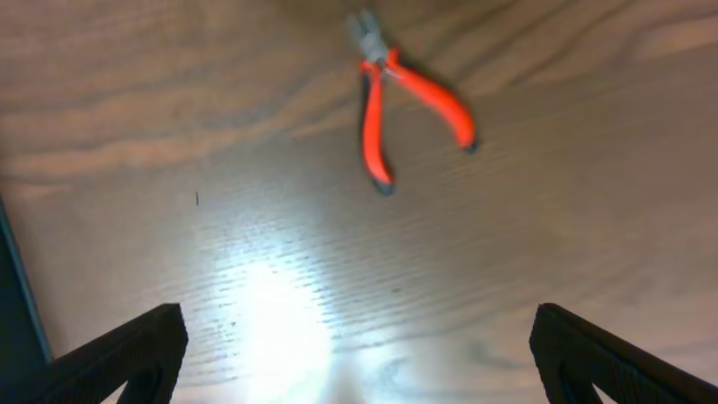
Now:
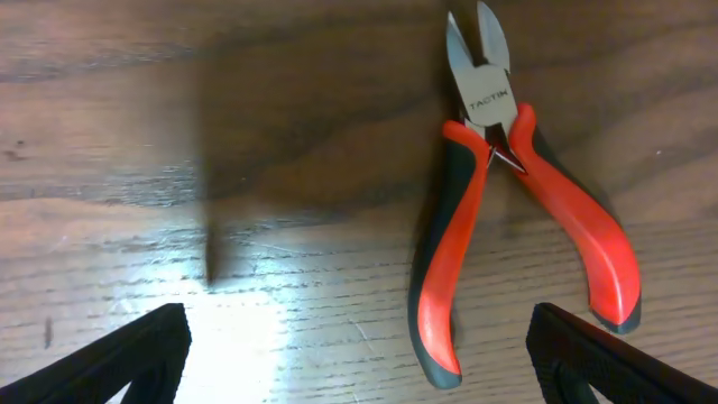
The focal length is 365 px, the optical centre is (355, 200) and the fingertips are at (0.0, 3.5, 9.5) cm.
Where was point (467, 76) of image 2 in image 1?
[362, 40]
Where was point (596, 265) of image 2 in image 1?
[447, 118]
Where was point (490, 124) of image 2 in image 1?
[376, 58]
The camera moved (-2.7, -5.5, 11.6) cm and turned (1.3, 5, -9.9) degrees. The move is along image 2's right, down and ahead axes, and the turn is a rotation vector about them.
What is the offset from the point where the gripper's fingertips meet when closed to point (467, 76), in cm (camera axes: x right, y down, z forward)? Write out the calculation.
Match in image 1: (362, 40)
Lens distortion: small
Corrected for the turn = (362, 40) rotated by (-1.3, -5, 9.9) degrees = (357, 51)
Parallax in x = 357 - 467 = -110 px
Pixels from centre = 357 - 355 = 2 px
Depth = (focal length · move right - pixels from centre · move ahead) / parallax = (365 · (-2.7) - 2 · 11.6) / (-110) = (-985.5 - 23.2) / (-110) = -1008.7 / (-110) = 9.2 cm
Right of the camera = (x - centre x) · depth / focal length = (467 - 355) · 9.2 / 365 = 2.8 cm
Down from the camera = (y - centre y) · depth / focal length = (76 - 200) · 9.2 / 365 = -3.1 cm
Offset = (right, down, depth) - fingertips = (2.8, -3.1, 9.2) - (0.0, 3.5, 9.5) = (2.8, -6.6, -0.3) cm
Would closing now pinch that exact spot? no
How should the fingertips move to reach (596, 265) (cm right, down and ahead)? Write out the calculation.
Match in image 1: (447, 118)
Lens distortion: small
Corrected for the turn = (447, 118) rotated by (-1.3, -5, 9.9) degrees = (425, 142)
Parallax in x = 425 - 596 = -171 px
Pixels from centre = 425 - 355 = 70 px
Depth = (focal length · move right - pixels from centre · move ahead) / parallax = (365 · (-2.7) - 70 · 11.6) / (-171) = (-985.5 - 812) / (-171) = -1797.5 / (-171) = 10.5 cm
Right of the camera = (x - centre x) · depth / focal length = (596 - 355) · 10.5 / 365 = 6.9 cm
Down from the camera = (y - centre y) · depth / focal length = (265 - 200) · 10.5 / 365 = 1.9 cm
Offset = (right, down, depth) - fingertips = (6.9, 1.9, 10.5) - (0.0, 3.5, 9.5) = (6.9, -1.6, 1.0) cm
Would closing now pinch that exact spot? no
